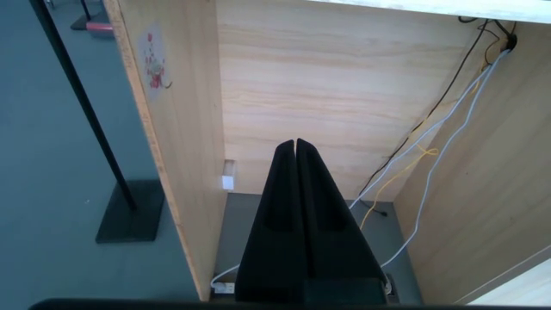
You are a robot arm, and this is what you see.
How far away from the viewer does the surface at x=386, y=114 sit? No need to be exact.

Its depth is about 37 inches.

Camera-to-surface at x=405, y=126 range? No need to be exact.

The camera is 39 inches from the surface at x=405, y=126.

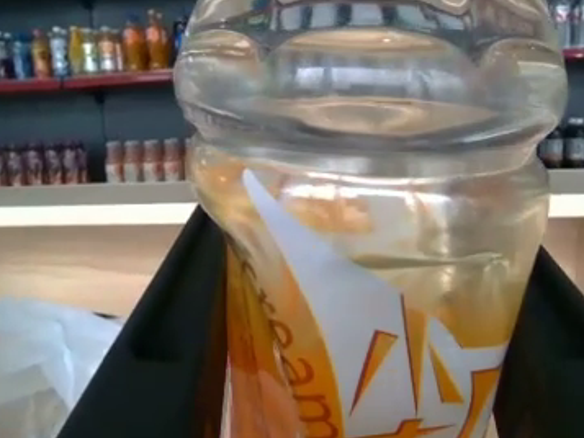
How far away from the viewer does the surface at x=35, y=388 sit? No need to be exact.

Its depth is about 17 inches.

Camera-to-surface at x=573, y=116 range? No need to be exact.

The camera is 70 inches from the surface at x=573, y=116.

